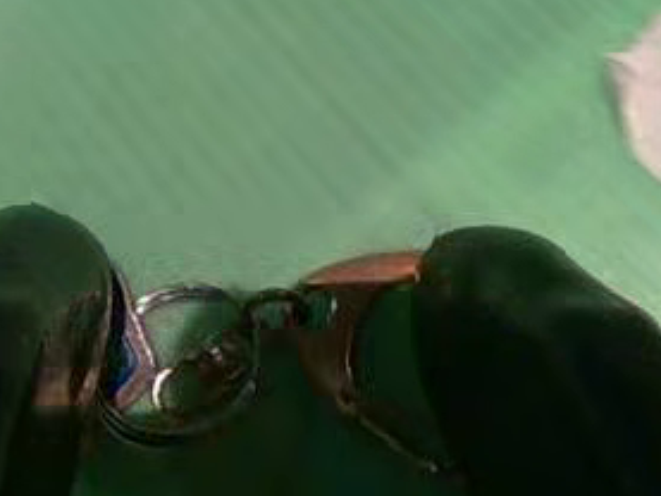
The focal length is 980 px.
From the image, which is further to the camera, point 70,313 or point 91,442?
point 91,442

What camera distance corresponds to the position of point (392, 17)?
13.1 centimetres

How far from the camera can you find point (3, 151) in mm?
130

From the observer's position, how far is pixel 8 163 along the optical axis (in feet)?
0.425

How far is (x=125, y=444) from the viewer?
0.363 ft

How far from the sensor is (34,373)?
72mm

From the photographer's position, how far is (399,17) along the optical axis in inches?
5.15

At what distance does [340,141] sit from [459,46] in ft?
0.067

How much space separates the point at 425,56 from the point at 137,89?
39mm

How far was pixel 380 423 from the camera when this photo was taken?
4.35 inches

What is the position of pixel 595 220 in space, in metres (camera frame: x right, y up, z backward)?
(0.031, 0.003, -0.119)

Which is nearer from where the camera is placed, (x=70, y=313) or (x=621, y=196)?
(x=70, y=313)

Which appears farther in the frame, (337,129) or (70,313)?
(337,129)

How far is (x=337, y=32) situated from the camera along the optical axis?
13.1 centimetres

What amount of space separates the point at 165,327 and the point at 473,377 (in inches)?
1.64

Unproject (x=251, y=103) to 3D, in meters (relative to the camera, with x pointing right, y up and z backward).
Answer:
(-0.011, 0.019, -0.129)

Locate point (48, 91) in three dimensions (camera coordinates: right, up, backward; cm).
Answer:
(-4.0, 2.2, -13.3)

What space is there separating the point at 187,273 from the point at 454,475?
0.040 m

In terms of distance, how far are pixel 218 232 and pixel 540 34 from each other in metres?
0.049

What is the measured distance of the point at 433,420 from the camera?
0.110 metres

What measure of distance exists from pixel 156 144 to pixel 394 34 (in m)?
0.035
